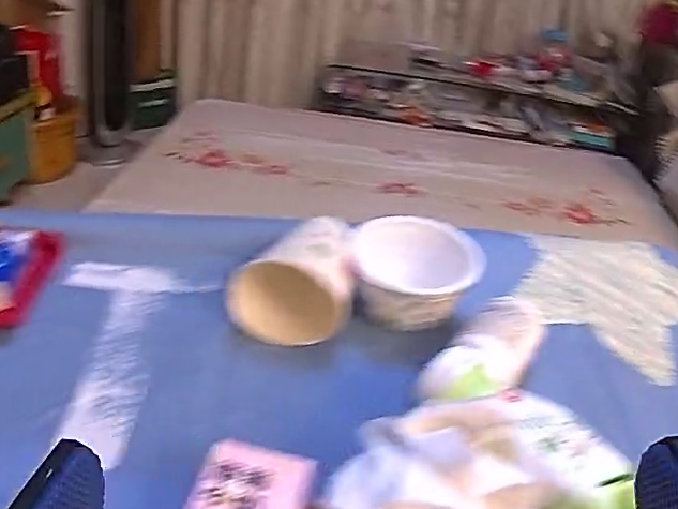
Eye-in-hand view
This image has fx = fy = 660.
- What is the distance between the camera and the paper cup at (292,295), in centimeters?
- Around 44.1 centimeters.
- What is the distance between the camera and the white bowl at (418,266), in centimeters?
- Around 48.3 centimeters.
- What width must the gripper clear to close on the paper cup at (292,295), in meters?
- 0.083 meters
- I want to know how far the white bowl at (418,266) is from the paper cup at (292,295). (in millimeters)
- It comes to 99 millimeters.
